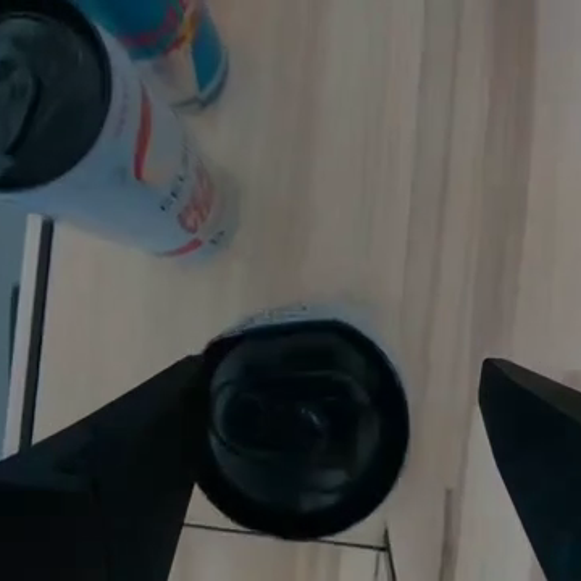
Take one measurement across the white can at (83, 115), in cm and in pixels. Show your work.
True size: about 4.9 cm
Edge pixels: (42, 213), (115, 42)
Apparent size = sqrt((115 - 42)^2 + (213 - 42)^2) = 186 px
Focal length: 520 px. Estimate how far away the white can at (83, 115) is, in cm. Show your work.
Depth = focal length * true size / apparent size = 520 * 4.9 / 186 = 13.7 cm
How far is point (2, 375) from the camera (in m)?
1.189
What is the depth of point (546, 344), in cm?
31.4
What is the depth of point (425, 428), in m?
0.316
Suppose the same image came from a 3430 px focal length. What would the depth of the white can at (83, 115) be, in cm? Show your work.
Depth = focal length * true size / apparent size = 3430 * 4.9 / 186 = 90.4 cm
